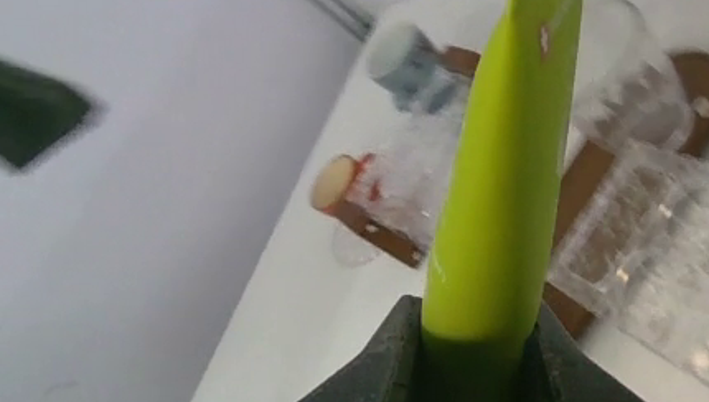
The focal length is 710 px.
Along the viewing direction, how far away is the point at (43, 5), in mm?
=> 872
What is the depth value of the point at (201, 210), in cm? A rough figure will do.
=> 96
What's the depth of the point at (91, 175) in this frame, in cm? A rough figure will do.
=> 89
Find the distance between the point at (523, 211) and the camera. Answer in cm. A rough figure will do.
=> 10
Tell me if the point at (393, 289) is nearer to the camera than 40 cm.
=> No
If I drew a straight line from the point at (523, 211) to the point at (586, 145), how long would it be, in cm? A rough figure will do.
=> 45
